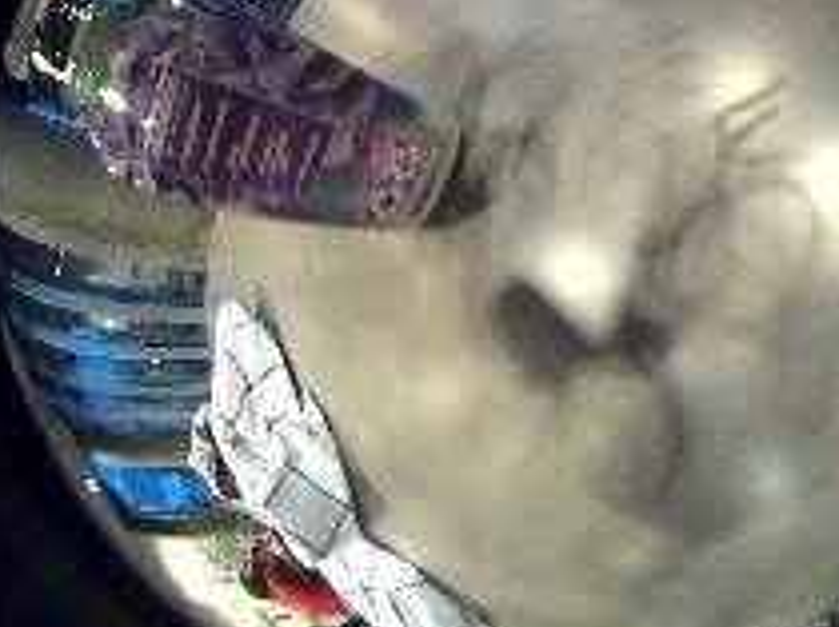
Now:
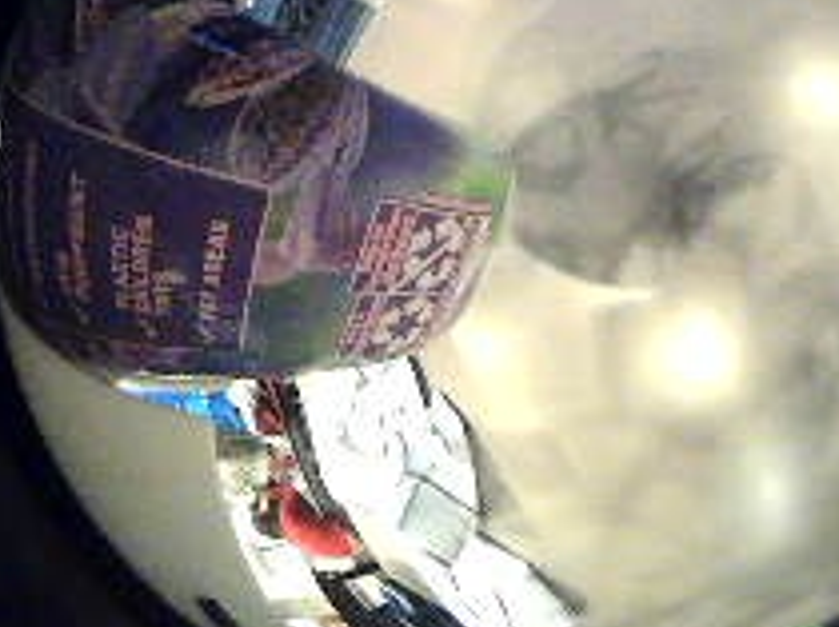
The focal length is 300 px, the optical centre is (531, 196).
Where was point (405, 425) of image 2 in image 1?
[282, 424]
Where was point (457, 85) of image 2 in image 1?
hidden
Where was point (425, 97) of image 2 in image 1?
hidden
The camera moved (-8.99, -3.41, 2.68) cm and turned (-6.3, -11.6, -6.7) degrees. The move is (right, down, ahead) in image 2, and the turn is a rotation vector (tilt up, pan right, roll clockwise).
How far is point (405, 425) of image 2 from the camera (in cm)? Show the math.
Match in image 1: (282, 424)
Lens distortion: too large to triangulate
Depth ≈ 20.4 cm
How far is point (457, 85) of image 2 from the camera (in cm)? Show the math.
Match in image 1: hidden, so can't triangulate
Depth ≈ 24.4 cm
